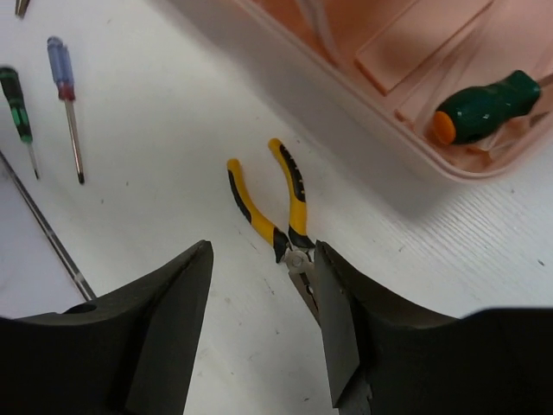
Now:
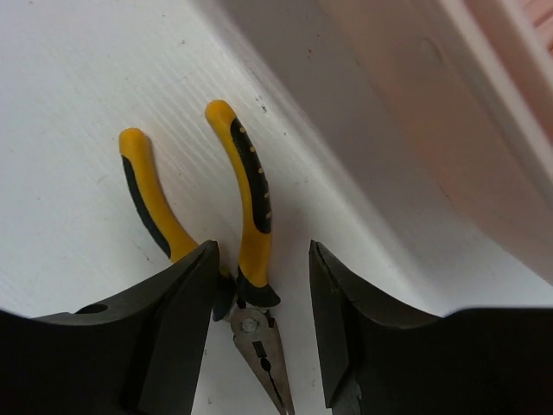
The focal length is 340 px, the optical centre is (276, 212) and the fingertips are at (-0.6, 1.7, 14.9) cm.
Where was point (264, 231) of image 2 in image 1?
[302, 200]
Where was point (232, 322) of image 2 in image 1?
[286, 260]
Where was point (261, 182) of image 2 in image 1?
[297, 174]
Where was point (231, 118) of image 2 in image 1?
[279, 143]
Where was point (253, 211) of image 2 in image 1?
[294, 190]
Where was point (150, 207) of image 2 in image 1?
[241, 195]
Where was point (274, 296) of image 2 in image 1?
[310, 242]
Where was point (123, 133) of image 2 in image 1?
[228, 160]
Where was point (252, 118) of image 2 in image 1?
[291, 145]
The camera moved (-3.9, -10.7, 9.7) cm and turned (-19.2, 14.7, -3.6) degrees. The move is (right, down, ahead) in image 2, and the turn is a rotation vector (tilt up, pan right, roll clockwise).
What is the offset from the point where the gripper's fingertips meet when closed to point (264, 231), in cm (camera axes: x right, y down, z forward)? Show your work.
Match in image 1: (302, 200)
Lens distortion: small
Without the rotation = (302, 200) rotated by (19.2, -14.7, 3.6) degrees = (217, 77)
Shift in y = 77 - 231 = -154 px
Pixels from centre = 77 - 212 = -135 px
Depth = (focal length * move down - pixels from centre * move ahead) / shift = (340 * (-10.7) - (-135) * 9.7) / (-154) = (-3638 - (-1309.5)) / (-154) = -2328.5 / (-154) = 15.1 cm
Right of the camera = (x - centre x) * depth / focal length = (264 - 276) * 15.1 / 340 = -0.5 cm
Down from the camera = (y - centre y) * depth / focal length = (231 - 212) * 15.1 / 340 = 0.8 cm
Offset = (right, down, depth) - fingertips = (-0.5, 0.8, 15.1) - (-0.6, 1.7, 14.9) = (0.1, -0.9, 0.2) cm
Between the fingers? maybe
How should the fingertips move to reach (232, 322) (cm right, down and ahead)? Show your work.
Match in image 1: (286, 260)
Lens distortion: small
Without the rotation = (286, 260) rotated by (19.2, -14.7, 3.6) degrees = (197, 142)
Shift in y = 142 - 322 = -180 px
Pixels from centre = 142 - 212 = -70 px
Depth = (focal length * move down - pixels from centre * move ahead) / shift = (340 * (-10.7) - (-70) * 9.7) / (-180) = (-3638 - (-679)) / (-180) = -2959 / (-180) = 16.4 cm
Right of the camera = (x - centre x) * depth / focal length = (232 - 276) * 16.4 / 340 = -2.1 cm
Down from the camera = (y - centre y) * depth / focal length = (322 - 212) * 16.4 / 340 = 5.3 cm
Offset = (right, down, depth) - fingertips = (-2.1, 5.3, 16.4) - (-0.6, 1.7, 14.9) = (-1.5, 3.6, 1.5) cm
Between the fingers? no
